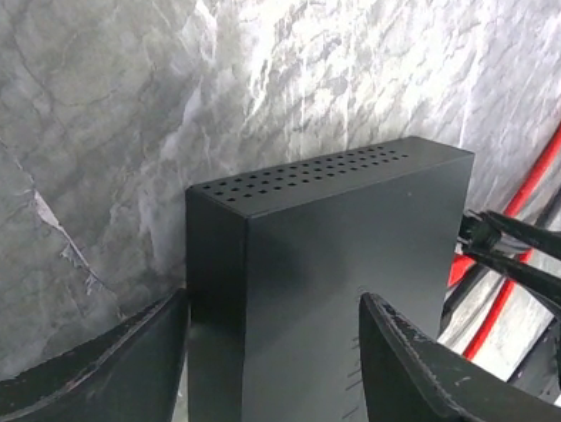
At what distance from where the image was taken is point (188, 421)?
0.167 meters

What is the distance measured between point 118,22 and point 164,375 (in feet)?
0.267

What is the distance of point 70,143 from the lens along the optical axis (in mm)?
117

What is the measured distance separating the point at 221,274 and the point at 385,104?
0.086 m

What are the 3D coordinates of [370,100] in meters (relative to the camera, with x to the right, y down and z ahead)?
(0.029, -0.035, 0.181)

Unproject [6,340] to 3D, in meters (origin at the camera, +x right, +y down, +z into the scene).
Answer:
(-0.060, 0.028, 0.121)

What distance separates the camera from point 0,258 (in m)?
0.115

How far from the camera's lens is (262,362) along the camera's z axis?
0.142 m

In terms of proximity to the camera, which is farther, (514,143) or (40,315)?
(514,143)

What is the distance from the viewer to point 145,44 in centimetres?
12.2

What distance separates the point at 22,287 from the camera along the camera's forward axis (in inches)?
4.71

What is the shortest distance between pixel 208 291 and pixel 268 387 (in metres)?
0.031

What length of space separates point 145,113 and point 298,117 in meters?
0.049

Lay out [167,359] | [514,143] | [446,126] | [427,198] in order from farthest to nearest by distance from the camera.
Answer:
1. [514,143]
2. [446,126]
3. [427,198]
4. [167,359]

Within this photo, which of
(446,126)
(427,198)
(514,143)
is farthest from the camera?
(514,143)

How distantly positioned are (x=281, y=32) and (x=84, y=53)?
53mm

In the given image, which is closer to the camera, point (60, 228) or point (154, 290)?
point (60, 228)

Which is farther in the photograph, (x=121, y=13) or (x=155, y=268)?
(x=155, y=268)

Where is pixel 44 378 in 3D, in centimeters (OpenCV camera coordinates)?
(-3.7, 2.6, 8.6)

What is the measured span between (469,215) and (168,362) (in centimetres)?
13.9

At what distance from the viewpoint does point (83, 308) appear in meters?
0.132

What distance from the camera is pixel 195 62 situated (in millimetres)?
131

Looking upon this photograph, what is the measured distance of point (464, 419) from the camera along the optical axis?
0.065 metres
